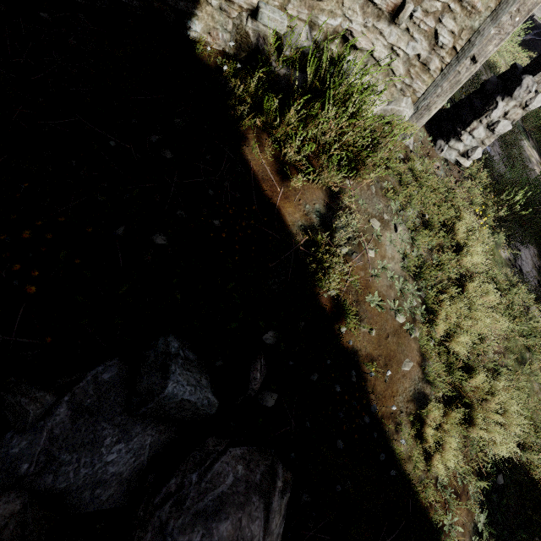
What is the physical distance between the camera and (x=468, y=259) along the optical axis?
373 centimetres

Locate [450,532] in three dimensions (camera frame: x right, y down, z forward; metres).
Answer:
(1.68, 2.44, 2.51)

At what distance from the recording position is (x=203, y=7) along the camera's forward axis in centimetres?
264

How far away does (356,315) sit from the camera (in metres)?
2.75

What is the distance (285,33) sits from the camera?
2.92 meters

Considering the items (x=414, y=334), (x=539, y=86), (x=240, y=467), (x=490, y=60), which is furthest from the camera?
(x=490, y=60)

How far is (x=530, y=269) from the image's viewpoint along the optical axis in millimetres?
4824

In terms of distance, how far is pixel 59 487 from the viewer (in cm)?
135

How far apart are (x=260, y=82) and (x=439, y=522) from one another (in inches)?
187

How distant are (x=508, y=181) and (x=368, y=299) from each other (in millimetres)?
4447

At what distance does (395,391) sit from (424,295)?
127 cm

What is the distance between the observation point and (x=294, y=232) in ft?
8.91

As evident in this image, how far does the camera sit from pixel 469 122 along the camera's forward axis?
13.7 feet

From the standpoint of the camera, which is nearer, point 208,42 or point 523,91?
point 208,42

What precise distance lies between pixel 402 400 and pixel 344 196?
7.32 ft

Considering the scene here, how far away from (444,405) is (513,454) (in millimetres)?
1014

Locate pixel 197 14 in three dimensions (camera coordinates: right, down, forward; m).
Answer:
(-0.73, -2.54, 2.69)

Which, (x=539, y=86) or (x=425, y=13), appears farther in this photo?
(x=539, y=86)

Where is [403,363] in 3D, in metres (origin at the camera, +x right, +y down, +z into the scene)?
(1.40, 0.98, 2.85)

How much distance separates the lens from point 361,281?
2680 millimetres

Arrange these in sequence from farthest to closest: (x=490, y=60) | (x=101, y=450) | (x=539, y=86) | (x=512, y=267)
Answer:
(x=490, y=60) > (x=512, y=267) > (x=539, y=86) > (x=101, y=450)

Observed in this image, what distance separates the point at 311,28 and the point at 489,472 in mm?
5256

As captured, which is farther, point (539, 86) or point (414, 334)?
point (539, 86)
